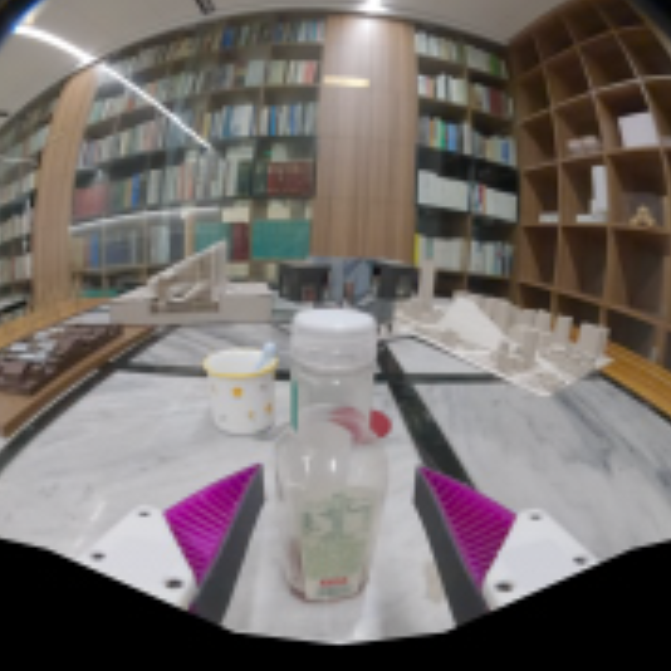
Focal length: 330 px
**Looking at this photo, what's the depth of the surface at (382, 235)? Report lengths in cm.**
231.6 cm or so.

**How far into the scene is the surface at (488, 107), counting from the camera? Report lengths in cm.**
It's 205.7 cm away.

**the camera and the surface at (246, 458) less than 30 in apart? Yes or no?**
Yes

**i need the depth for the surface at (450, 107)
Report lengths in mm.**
Roughly 2115 mm.

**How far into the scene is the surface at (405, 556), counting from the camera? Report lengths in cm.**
Approximately 23.2 cm.

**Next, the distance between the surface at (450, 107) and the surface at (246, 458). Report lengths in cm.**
Just about 289.3 cm.

